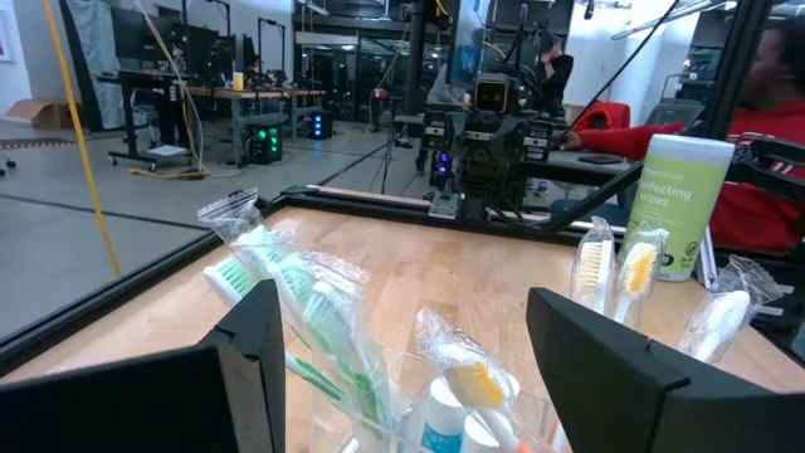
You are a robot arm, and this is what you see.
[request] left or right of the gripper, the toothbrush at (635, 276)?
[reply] right
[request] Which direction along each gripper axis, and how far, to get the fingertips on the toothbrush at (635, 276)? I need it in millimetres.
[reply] 119mm right, 47mm down, 110mm forward
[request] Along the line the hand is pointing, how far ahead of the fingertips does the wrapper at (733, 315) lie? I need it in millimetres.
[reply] 84mm
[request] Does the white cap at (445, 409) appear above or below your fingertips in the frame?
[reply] below
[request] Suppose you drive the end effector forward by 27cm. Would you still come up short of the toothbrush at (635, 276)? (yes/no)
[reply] no
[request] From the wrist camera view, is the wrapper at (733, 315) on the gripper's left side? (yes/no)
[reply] no
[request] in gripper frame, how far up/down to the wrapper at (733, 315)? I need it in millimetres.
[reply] 56mm down
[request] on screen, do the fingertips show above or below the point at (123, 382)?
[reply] above
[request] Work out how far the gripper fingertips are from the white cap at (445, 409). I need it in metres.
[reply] 0.128m
